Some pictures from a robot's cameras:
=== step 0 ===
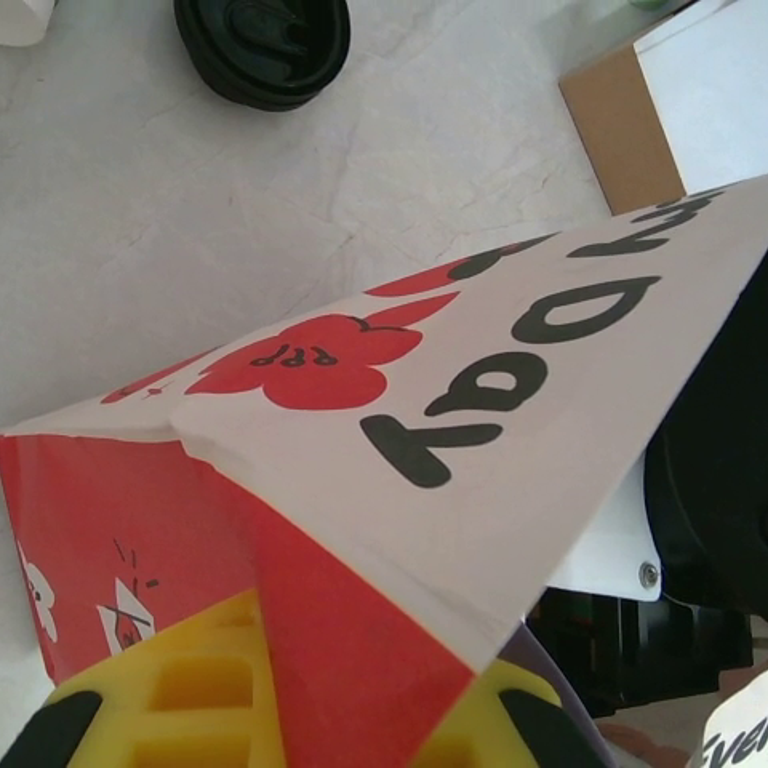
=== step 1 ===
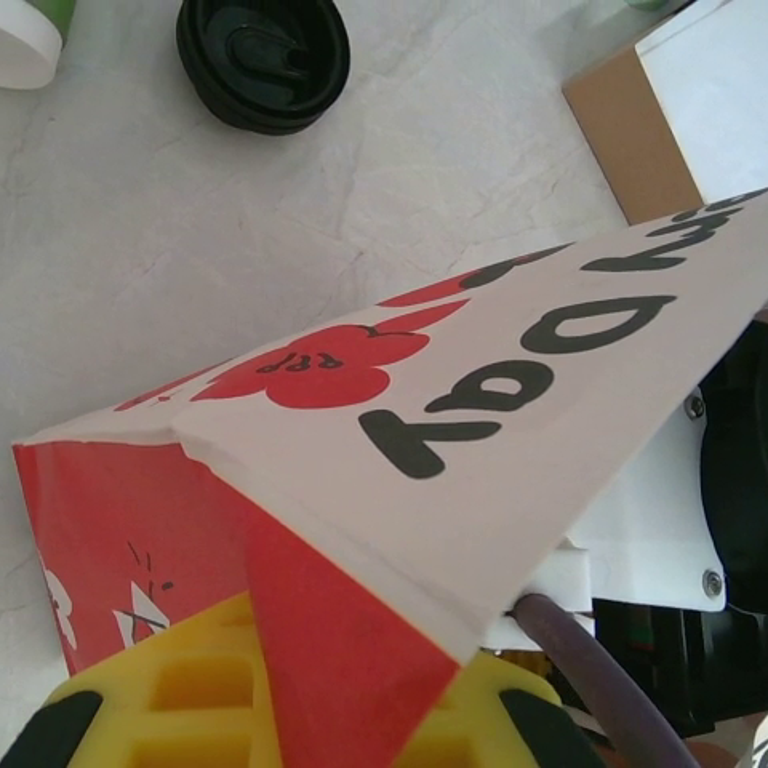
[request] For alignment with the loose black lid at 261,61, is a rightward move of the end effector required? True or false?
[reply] false
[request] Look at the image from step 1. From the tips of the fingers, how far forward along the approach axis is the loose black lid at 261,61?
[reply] approximately 304 mm
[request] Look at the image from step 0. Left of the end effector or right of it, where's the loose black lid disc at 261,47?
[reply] left
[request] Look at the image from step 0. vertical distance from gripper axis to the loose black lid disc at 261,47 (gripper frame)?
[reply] up 88 mm
